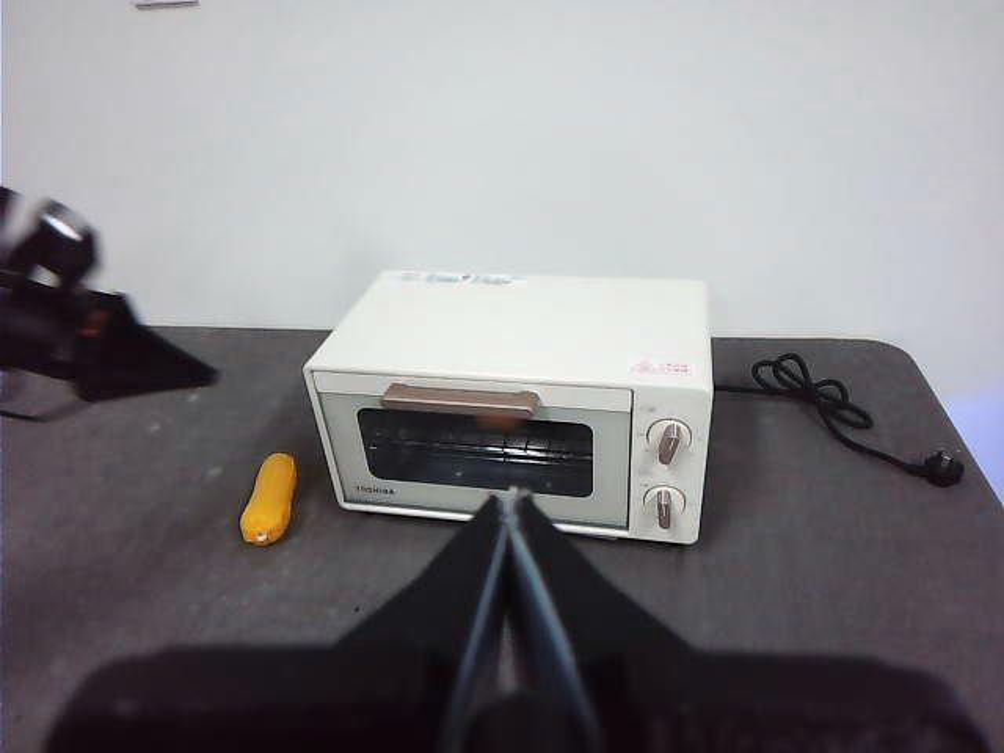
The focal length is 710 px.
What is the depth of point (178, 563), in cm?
69.9
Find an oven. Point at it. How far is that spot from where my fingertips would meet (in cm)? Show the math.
Where the fingertips would meet: pixel (520, 544), depth ~ 12.3 cm
Oven: pixel (518, 394), depth ~ 59.8 cm
Forward = object depth - fingertip depth = 59.8 - 12.3 = 47.5 cm
Right of the fingertips ~ 0.2 cm
Down from the fingertips ~ -1.2 cm
Distance = sqrt(forward**2 + right**2 + down**2) = sqrt(47.5**2 + 0.2**2 + (-1.2)**2) = 47.5 cm
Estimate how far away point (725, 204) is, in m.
0.932
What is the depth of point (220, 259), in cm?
106.9
